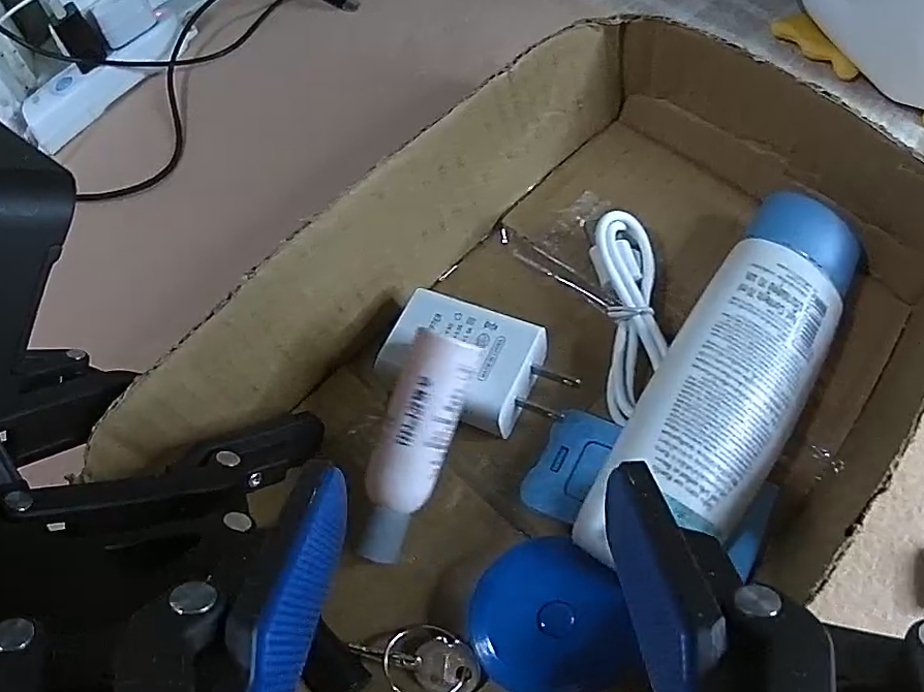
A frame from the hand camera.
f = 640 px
The white adapter stays where it is. Does the blue cap seen at (806, 237) need to be moved left or right to reach it?
Answer: left
Measured against the blue cap seen at (806, 237), does the blue round tape measure sit left or right in the frame?
Answer: left
Is the blue round tape measure to the right of the cardboard box seen at (366, 213) or to the left of it, in the image?
Answer: right
To end up at the pink tube, should the blue cap seen at (806, 237) be nudged left or right?
Answer: left
